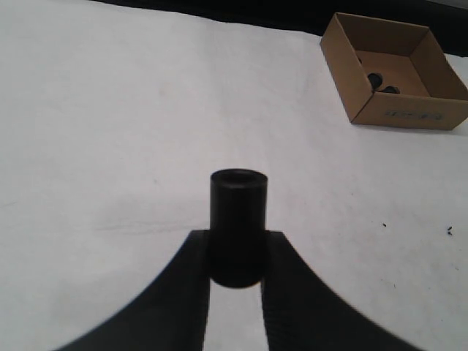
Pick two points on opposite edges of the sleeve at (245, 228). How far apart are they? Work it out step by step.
Real span ~ 1.7 cm
Edges: (210, 228), (265, 228)
Span in the image = 265 - 210 = 55 px
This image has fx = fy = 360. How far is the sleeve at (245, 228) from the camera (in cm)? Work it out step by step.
Distance from the camera = focal length * real span / span in the image = 360 * 1.7 / 55 = 11.1 cm
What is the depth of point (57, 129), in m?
0.32
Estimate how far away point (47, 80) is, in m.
0.35
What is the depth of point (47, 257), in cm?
25.9
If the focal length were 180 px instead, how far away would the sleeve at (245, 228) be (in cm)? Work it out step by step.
Distance from the camera = focal length * real span / span in the image = 180 * 1.7 / 55 = 5.6 cm
